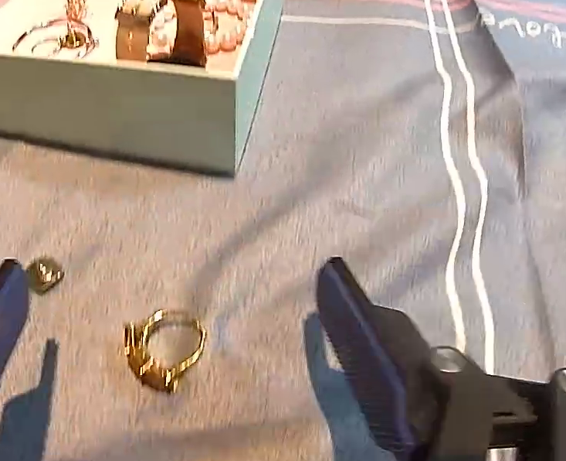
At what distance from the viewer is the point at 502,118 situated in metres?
0.21

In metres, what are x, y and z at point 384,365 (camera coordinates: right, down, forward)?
(0.019, 0.025, 0.083)

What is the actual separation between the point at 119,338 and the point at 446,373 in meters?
0.10

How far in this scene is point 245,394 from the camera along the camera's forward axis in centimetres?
13.4

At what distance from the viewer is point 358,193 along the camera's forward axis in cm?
18.2

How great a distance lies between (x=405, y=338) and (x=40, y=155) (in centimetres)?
17.0

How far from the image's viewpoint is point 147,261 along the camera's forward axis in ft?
0.53

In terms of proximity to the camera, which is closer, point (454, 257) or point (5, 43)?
point (454, 257)

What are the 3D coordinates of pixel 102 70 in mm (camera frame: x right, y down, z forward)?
(-65, -57, 156)

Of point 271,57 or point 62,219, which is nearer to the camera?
point 62,219

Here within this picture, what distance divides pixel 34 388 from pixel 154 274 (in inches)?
2.22

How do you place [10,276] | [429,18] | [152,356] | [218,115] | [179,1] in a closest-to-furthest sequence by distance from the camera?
[10,276], [152,356], [218,115], [179,1], [429,18]

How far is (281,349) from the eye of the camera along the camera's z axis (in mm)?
143

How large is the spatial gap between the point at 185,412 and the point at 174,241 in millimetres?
63

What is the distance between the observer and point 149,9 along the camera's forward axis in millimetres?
170

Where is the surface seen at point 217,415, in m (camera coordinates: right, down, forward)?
(-0.016, 0.054, 0.129)

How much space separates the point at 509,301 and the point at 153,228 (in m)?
0.14

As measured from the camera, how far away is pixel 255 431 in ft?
0.42

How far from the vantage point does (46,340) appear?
0.14 metres

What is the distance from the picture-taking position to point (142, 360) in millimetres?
138

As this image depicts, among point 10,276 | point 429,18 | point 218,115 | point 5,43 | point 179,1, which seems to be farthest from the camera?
point 429,18

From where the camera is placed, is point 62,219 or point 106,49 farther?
point 106,49

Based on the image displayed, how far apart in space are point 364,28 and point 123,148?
162mm
